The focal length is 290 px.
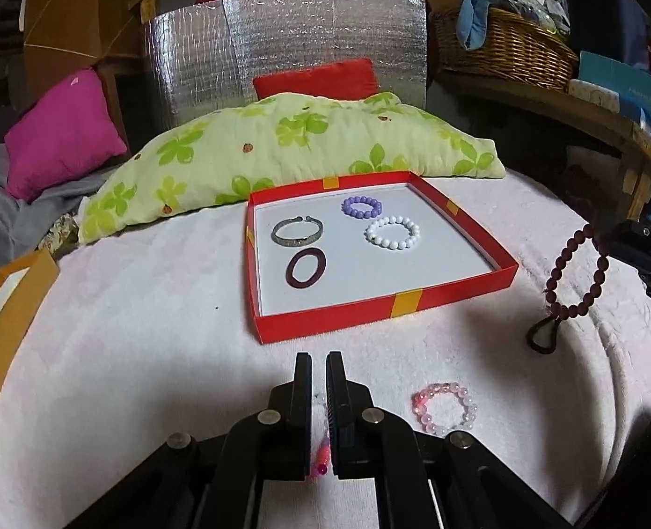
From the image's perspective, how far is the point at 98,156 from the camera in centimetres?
54.4

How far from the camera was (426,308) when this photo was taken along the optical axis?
0.25 m

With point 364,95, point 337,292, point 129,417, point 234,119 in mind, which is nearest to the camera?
point 129,417

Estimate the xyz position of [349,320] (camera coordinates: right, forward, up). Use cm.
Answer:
(2.0, 23.3, -4.6)

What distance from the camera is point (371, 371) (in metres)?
0.21

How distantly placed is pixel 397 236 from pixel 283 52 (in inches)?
34.13

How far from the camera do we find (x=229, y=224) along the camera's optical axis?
0.41 m

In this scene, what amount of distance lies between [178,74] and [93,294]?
0.89 metres

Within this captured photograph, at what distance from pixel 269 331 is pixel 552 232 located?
0.46 meters

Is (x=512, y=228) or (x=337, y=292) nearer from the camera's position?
(x=337, y=292)

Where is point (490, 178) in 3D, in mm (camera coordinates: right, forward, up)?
(364, 542, 197)

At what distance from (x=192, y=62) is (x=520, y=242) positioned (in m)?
1.09

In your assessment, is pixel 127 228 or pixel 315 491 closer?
pixel 315 491

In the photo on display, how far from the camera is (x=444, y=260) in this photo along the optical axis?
0.30 metres

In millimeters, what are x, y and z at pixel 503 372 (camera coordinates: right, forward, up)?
(147, 190, -84)

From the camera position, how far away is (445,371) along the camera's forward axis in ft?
0.65

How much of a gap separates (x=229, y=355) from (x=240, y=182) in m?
0.31

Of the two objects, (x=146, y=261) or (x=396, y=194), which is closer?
(x=146, y=261)

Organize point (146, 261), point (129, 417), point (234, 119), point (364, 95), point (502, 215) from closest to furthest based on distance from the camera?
point (129, 417), point (146, 261), point (502, 215), point (234, 119), point (364, 95)

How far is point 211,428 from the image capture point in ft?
0.56

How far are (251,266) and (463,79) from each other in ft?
2.93

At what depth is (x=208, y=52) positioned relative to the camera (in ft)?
2.43

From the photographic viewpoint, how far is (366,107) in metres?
0.70
